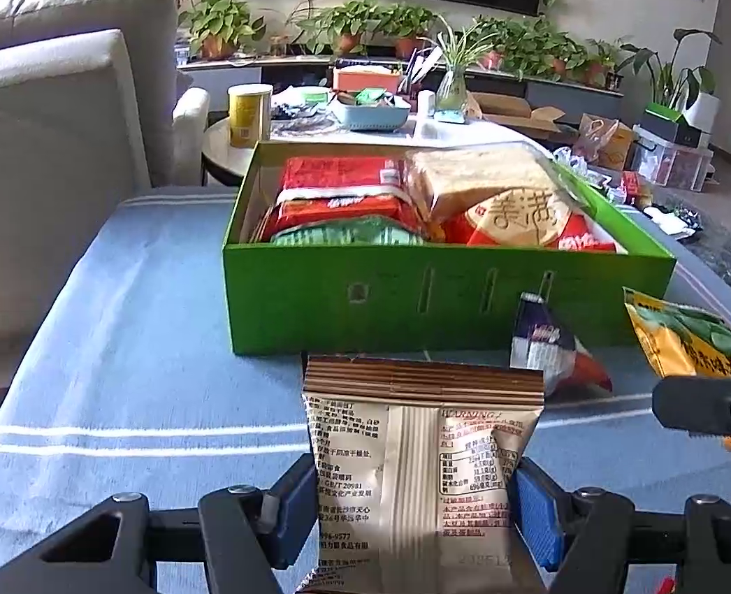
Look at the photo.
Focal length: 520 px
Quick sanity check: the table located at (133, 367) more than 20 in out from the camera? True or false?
false
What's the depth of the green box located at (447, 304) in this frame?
11.2 in
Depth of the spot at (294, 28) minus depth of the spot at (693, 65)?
-15.0 in
